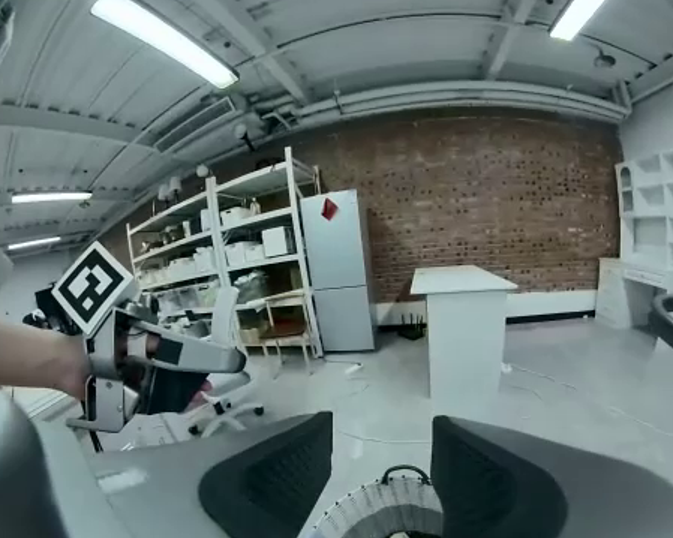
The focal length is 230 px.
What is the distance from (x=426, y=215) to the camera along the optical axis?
231.5 centimetres

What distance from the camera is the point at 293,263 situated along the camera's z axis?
2411 mm

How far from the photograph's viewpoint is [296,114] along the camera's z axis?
221.7 cm

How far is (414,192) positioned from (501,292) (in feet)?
5.36

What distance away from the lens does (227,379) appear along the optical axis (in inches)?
43.69

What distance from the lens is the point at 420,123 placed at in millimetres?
2223

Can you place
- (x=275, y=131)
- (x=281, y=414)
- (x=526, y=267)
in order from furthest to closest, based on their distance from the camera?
(x=275, y=131) → (x=526, y=267) → (x=281, y=414)

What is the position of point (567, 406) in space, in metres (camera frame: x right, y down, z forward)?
(1.314, 0.769, 0.727)

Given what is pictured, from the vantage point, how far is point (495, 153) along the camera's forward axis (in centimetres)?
199.1

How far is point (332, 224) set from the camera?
6.556 ft

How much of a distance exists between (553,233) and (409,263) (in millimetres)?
1730

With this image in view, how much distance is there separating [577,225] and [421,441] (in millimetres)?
2855

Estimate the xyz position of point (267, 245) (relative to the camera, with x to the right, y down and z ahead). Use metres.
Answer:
(-0.658, -0.234, 2.200)

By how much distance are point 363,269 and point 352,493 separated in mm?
1667

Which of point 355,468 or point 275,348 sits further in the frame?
point 275,348

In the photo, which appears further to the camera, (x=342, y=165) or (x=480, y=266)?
(x=342, y=165)

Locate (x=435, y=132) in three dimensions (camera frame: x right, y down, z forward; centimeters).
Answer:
(100.6, -153.4, 218.4)

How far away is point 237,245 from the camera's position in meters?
2.32

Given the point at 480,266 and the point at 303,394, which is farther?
the point at 480,266

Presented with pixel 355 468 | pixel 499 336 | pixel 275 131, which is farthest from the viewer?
pixel 275 131

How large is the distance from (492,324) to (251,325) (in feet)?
7.47

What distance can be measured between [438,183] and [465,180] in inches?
11.72

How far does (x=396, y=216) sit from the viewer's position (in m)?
2.42
